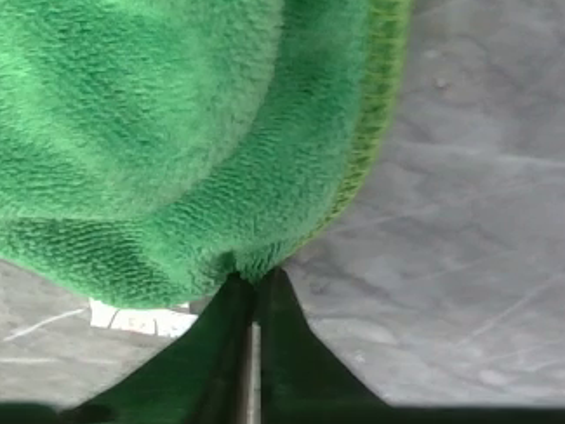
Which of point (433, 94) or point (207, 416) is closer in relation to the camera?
point (207, 416)

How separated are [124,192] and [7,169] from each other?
0.061ft

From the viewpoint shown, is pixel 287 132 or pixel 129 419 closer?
pixel 129 419

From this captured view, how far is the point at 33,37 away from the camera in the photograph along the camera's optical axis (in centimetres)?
9.4

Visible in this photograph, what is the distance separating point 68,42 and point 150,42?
0.039ft

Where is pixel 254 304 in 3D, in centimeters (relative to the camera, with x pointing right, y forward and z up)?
(-0.5, 12.5, -1.7)

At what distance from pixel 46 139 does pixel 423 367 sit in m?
0.116

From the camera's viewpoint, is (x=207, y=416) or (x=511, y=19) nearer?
(x=207, y=416)

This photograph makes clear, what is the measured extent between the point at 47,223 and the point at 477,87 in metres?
0.076

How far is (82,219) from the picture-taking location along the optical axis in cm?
11.7

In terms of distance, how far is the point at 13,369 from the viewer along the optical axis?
0.630ft

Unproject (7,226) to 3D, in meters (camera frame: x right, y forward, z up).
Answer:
(-0.048, 0.119, -0.003)

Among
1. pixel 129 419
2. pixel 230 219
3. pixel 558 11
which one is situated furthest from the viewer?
pixel 230 219

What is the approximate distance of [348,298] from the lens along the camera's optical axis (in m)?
0.153

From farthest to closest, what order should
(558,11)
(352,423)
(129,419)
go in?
(558,11) → (129,419) → (352,423)

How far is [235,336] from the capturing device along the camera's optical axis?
10.7cm

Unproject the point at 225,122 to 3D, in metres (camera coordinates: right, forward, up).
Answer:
(-0.008, 0.098, 0.013)

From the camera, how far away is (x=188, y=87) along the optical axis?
0.094m

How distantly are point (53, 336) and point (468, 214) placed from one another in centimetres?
11.0

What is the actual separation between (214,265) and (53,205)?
3.4cm

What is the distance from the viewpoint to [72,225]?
0.402ft

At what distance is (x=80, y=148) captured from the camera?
0.335 feet

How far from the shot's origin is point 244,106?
0.097 metres
